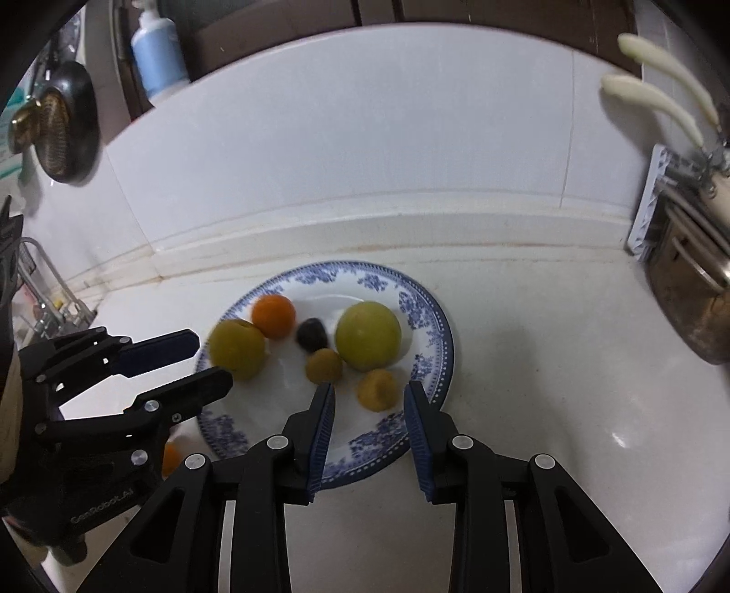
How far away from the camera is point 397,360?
20.5 centimetres

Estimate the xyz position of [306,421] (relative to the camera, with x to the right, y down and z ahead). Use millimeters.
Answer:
(-21, 37, 88)

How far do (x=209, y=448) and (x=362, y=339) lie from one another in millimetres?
148

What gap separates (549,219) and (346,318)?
257 mm

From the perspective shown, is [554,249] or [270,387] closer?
[270,387]

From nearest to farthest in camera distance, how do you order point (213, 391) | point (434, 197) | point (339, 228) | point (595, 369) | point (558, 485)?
point (558, 485), point (213, 391), point (595, 369), point (434, 197), point (339, 228)

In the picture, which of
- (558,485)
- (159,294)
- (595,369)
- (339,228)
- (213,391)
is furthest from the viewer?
(159,294)

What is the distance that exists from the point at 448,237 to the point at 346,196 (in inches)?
4.73

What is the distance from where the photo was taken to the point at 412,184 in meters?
0.269

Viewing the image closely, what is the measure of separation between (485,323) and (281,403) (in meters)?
0.176

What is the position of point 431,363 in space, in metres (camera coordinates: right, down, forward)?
(0.043, 0.035, 0.191)

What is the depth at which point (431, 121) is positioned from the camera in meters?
0.216

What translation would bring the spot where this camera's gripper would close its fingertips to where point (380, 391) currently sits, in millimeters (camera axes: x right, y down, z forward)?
(6, 13, 43)

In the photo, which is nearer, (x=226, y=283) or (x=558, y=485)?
(x=558, y=485)

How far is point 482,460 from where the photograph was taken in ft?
0.226

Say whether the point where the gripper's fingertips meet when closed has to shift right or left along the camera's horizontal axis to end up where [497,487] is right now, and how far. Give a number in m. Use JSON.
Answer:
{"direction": "right", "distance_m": 0.032}

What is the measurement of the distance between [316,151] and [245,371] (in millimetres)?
219

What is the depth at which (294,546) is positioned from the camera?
0.122 m

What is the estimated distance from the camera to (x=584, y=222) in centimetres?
25.4

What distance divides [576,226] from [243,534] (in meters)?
0.384

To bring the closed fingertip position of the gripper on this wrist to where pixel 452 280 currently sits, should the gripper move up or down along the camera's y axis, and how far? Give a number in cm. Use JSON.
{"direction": "up", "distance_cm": 6.9}

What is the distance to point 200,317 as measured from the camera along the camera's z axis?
28.1 cm

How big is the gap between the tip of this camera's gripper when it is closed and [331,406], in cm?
2.7

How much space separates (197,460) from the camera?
63 millimetres

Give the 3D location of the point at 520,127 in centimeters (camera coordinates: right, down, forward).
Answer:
(15.0, -18.5, 20.5)

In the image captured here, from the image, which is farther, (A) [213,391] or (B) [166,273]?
(B) [166,273]

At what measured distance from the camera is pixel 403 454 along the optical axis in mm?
147
